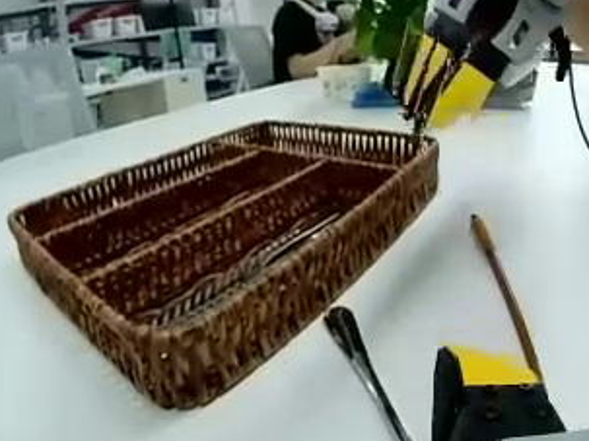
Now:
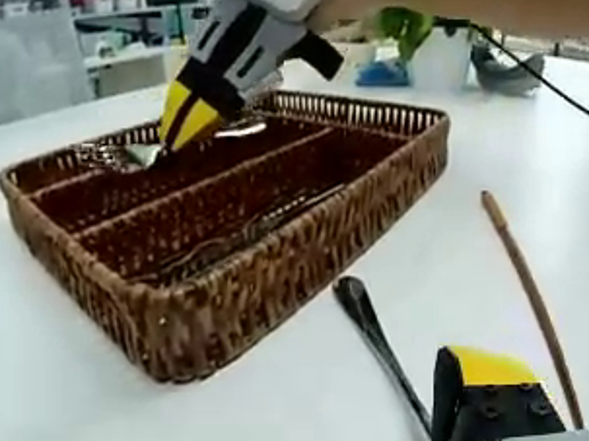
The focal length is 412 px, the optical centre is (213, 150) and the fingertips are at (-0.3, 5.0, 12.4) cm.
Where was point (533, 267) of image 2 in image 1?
[518, 291]
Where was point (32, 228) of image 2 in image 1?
[42, 270]
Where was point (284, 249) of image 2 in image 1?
[275, 287]
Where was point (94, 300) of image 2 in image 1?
[103, 336]
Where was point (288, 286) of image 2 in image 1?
[281, 319]
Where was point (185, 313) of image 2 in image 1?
[185, 350]
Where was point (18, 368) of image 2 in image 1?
[30, 398]
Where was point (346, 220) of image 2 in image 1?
[335, 255]
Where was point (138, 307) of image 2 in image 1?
[143, 346]
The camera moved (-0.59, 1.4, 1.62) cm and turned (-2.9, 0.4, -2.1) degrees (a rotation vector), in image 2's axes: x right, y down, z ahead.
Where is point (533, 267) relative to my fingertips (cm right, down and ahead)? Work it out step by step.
Same point in image 1: (518, 291)
Lens distortion: too large to triangulate
Depth by eye ≈ 18.9 cm
Right of the camera ≈ 19.7 cm
Down from the camera ≈ 7.2 cm
From the fingertips = (right, down, depth) − fingertips = (19.7, 7.2, 18.9) − (-0.3, 5.0, 12.4) = (20.0, 2.2, 6.5) cm
Would the fingertips close on that exact spot? no
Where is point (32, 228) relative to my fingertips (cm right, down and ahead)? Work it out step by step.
Same point in image 1: (42, 270)
Lens distortion: too large to triangulate
Depth by eye ≈ 25.2 cm
Right of the camera ≈ -12.1 cm
Down from the camera ≈ 5.2 cm
From the fingertips = (right, down, depth) − fingertips = (-12.1, 5.2, 25.2) − (-0.3, 5.0, 12.4) = (-11.8, 0.2, 12.8) cm
Would the fingertips close on that exact spot? no
